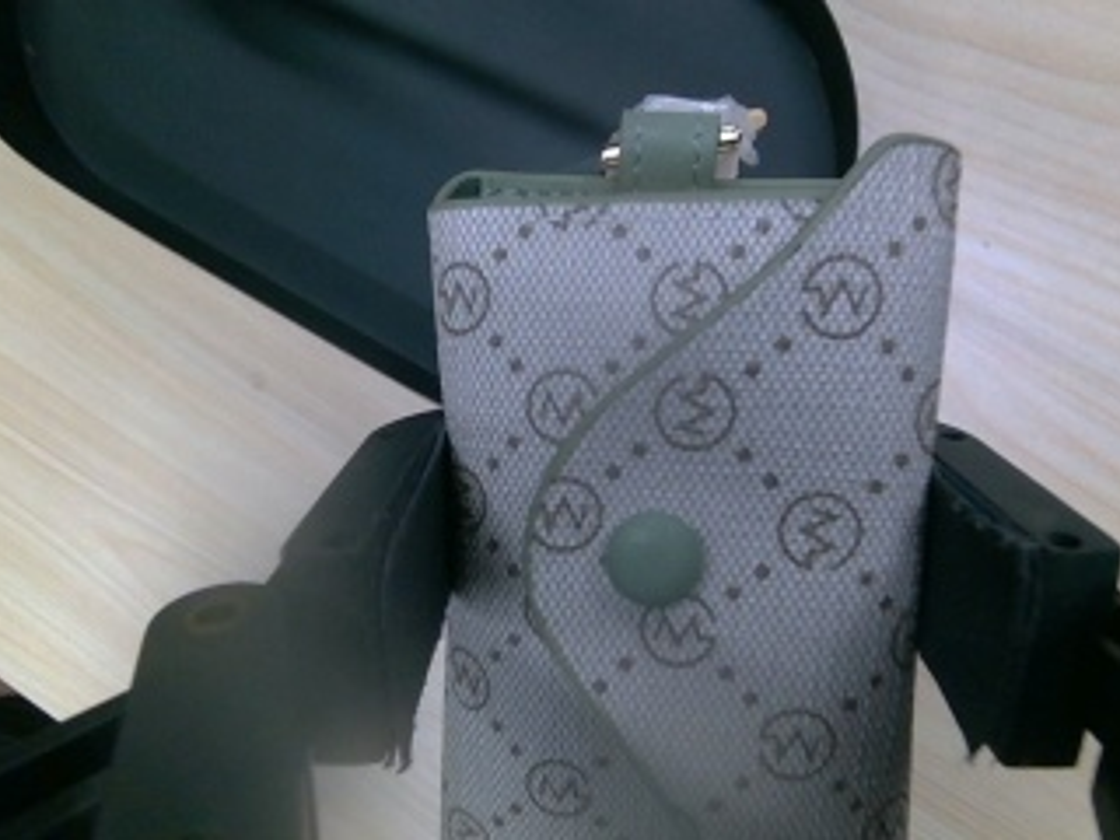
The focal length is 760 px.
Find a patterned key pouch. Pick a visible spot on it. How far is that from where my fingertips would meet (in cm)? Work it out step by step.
Where the fingertips would meet: pixel (654, 463), depth ≈ 11.2 cm
Patterned key pouch: pixel (691, 320), depth ≈ 7.1 cm
Forward = object depth - fingertip depth = 7.1 - 11.2 = -4.1 cm
Right of the fingertips ≈ 0.0 cm
Down from the fingertips ≈ -1.6 cm
Total distance = √(forward² + right² + down²) = √((-4.1)² + 0.0² + (-1.6)²) = 4.4 cm
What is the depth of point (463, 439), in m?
0.079
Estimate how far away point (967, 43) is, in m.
0.210
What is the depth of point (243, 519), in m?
0.260
